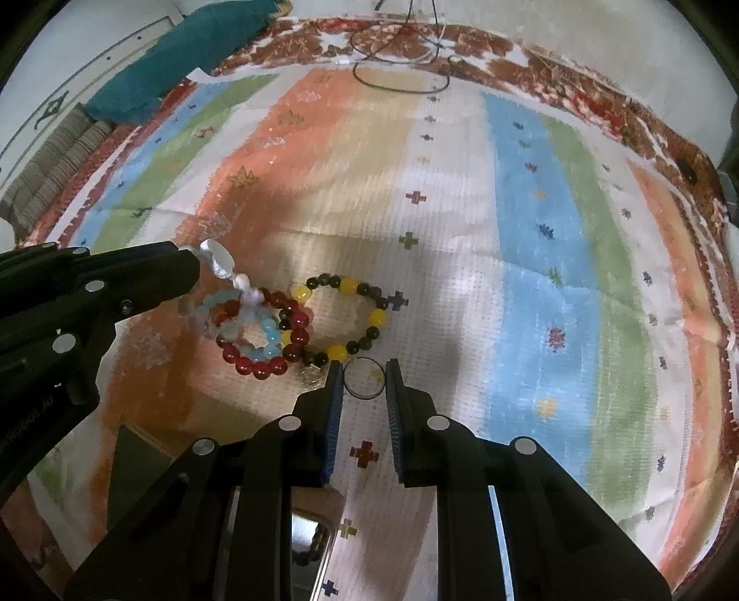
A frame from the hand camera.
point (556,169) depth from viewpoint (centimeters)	29.4
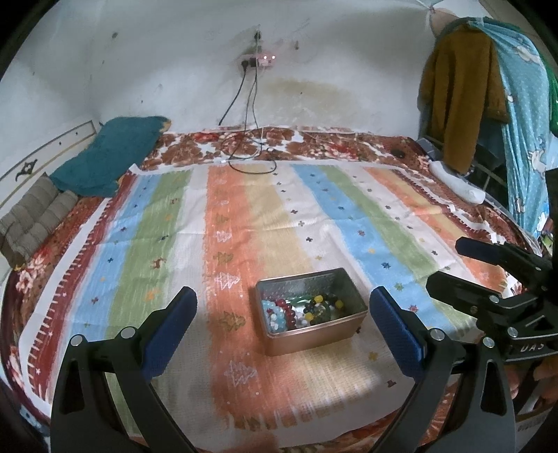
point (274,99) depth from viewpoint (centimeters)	97.7
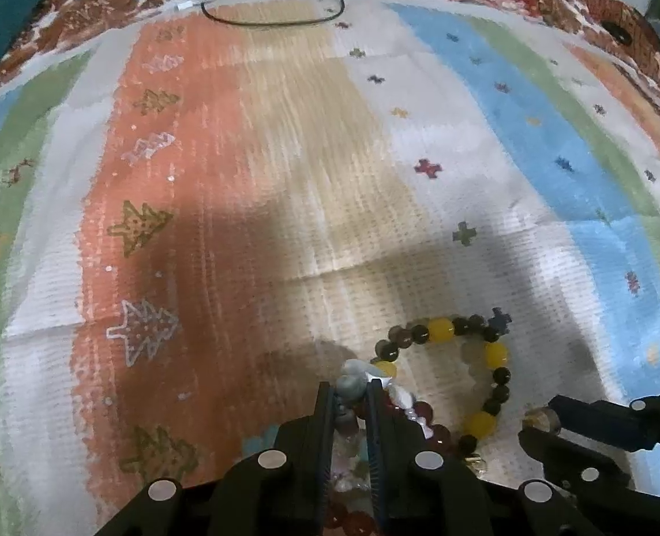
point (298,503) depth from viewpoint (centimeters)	6.1
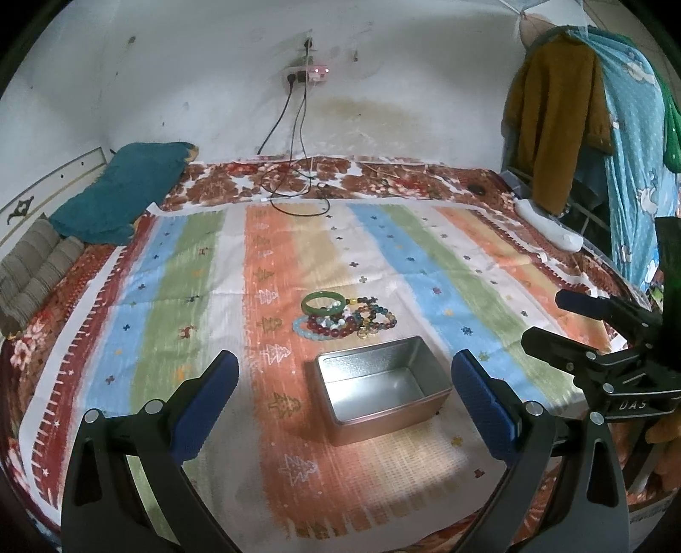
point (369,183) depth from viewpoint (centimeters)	97.9
